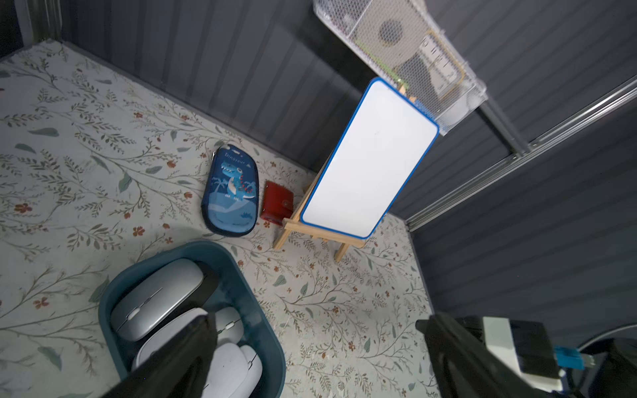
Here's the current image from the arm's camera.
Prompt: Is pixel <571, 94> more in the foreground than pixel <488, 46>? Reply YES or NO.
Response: NO

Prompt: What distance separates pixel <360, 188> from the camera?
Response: 48.6 cm

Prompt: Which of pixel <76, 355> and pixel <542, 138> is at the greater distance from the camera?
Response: Pixel <542, 138>

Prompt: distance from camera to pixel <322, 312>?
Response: 48.9 cm

